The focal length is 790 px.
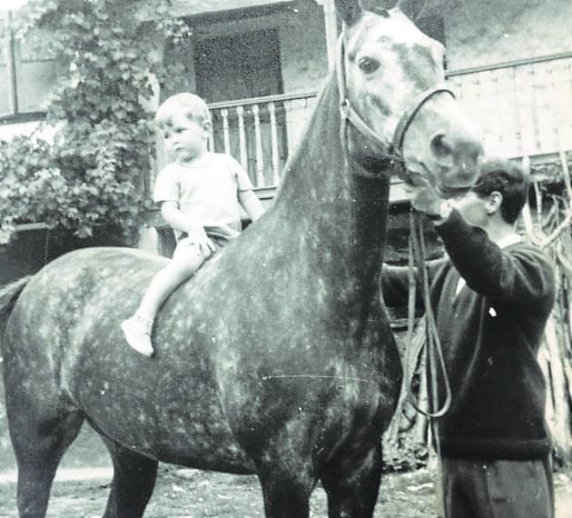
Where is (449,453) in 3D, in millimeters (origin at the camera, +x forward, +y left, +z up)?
(2973, -615, -728)

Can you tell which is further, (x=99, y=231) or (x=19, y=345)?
(x=99, y=231)

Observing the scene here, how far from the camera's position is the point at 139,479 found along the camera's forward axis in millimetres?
4078

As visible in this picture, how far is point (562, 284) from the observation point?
7.64 metres

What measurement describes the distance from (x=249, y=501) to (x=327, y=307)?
15.1ft

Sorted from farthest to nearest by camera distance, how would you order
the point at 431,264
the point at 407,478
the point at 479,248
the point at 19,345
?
the point at 407,478 > the point at 19,345 > the point at 431,264 > the point at 479,248

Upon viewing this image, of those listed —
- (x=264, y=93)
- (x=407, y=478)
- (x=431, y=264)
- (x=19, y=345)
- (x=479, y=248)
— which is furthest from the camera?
(x=264, y=93)

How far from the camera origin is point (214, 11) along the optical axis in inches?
403

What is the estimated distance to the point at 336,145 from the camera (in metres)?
2.80

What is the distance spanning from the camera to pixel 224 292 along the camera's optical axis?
308 cm

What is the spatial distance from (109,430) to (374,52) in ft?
7.19

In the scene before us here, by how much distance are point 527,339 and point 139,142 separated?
724cm

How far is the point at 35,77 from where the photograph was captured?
9961mm

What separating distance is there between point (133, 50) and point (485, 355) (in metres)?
7.56

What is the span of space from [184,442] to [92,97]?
6881mm

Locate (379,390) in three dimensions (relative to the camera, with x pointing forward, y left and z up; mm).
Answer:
(2857, -336, -474)

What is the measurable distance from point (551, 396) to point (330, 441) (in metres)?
5.08

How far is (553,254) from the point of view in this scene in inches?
299

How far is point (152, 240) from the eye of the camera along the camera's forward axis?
9719mm

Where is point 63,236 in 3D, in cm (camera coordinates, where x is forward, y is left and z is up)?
(959, 270, 27)

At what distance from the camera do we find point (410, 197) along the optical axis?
8.43 feet

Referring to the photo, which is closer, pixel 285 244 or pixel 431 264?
pixel 285 244

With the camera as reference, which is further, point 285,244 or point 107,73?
point 107,73
